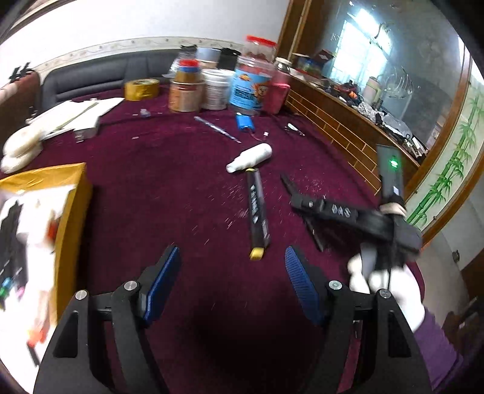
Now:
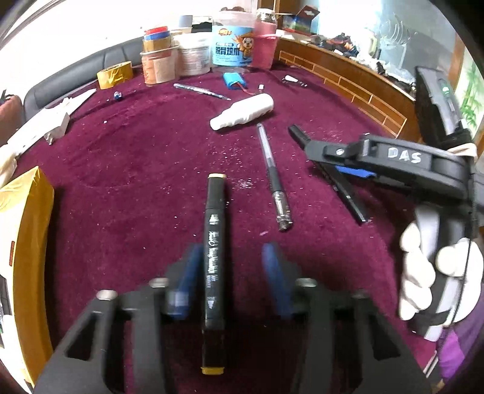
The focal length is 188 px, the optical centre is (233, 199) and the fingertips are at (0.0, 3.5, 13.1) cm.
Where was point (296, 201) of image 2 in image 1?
[276, 231]
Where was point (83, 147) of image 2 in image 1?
[116, 156]
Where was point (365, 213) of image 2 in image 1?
[324, 245]
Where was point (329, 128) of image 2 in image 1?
[313, 177]
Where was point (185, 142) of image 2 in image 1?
[202, 173]
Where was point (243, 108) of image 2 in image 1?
[250, 155]
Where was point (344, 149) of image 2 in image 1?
[313, 202]
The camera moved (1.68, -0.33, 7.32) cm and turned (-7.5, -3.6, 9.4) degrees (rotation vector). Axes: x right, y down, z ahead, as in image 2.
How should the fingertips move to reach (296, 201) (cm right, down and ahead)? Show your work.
Match in image 1: (276, 231)
Lens distortion: small
With the camera's turn undone = (276, 231) rotated by (7.5, 3.6, -9.4) degrees = (291, 198)
Shift in x = 291 - 296 = -5 px, too small to triangulate
Depth by eye ~ 15.8 cm
Right of the camera ~ 5.6 cm
Down from the camera ~ 0.2 cm
Offset = (right, down, depth) - fingertips = (5.6, 0.2, 15.8) - (0.0, 3.5, 13.1) = (5.6, -3.3, 2.7) cm
If I closed now, would that point be between the fingertips? no
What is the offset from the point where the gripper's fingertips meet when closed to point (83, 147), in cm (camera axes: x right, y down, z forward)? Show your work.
Match in image 1: (116, 156)
Lens distortion: too large to triangulate
Depth by eye ~ 19.3 cm
Right of the camera ~ -21.0 cm
Down from the camera ~ -7.3 cm
Offset = (right, down, depth) - fingertips = (-21.0, -7.3, 19.3) - (0.0, 3.5, 13.1) = (-21.0, -10.8, 6.2) cm
If I closed now, would that point be between the fingertips? no
